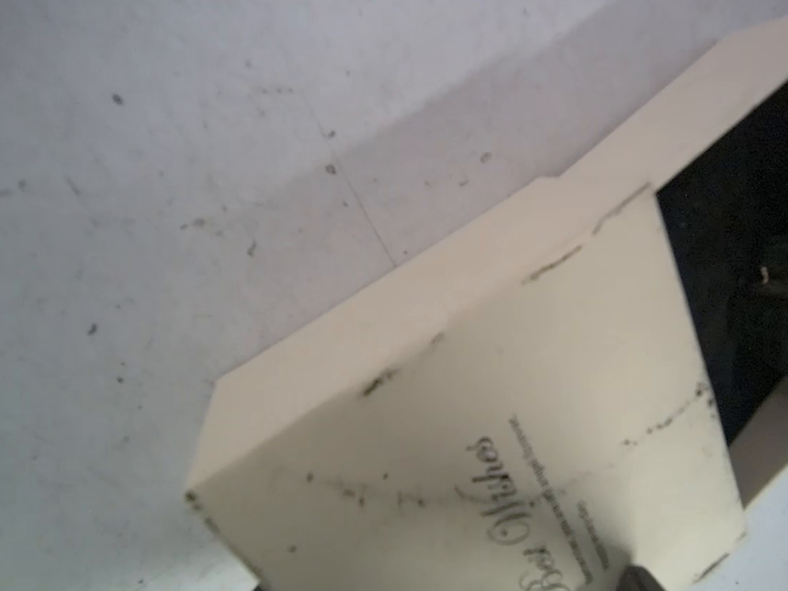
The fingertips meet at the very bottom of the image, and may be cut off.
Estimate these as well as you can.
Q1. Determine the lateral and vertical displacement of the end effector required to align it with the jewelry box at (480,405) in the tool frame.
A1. 0.6 cm to the right / 4.5 cm up

